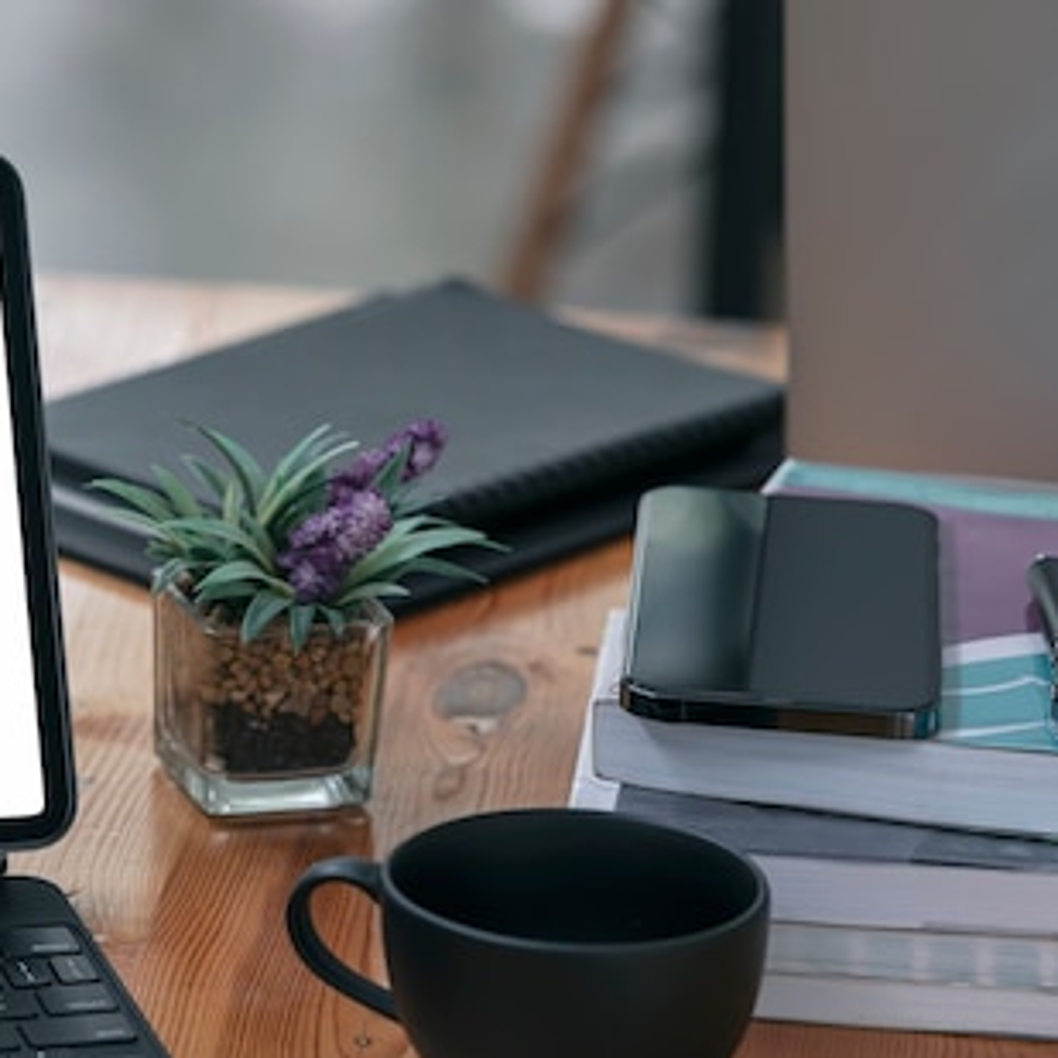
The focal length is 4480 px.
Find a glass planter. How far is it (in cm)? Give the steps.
Position in the image: (268, 710)
Edge pixels: (159, 683), (374, 737)
Apparent size = sqrt((374 - 159)^2 + (737 - 683)^2) = 222 px
Physical size: about 6.8 cm
Distance from the camera = focal length * physical size / apparent size = 4480 * 6.8 / 222 = 137.2 cm
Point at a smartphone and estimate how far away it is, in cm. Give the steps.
Position in the image: (785, 614)
Edge pixels: (631, 594), (939, 631)
Apparent size = sqrt((939 - 631)^2 + (631 - 594)^2) = 310 px
Physical size: about 9.1 cm
Distance from the camera = focal length * physical size / apparent size = 4480 * 9.1 / 310 = 131.5 cm
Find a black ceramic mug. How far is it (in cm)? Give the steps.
Position in the image: (556, 960)
Edge pixels: (285, 922), (758, 991)
Apparent size = sqrt((758 - 285)^2 + (991 - 922)^2) = 478 px
Physical size: about 12.5 cm
Distance from the camera = focal length * physical size / apparent size = 4480 * 12.5 / 478 = 117.2 cm
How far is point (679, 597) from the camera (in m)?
1.330
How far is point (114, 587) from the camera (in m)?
1.570
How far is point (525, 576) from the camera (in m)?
1.582
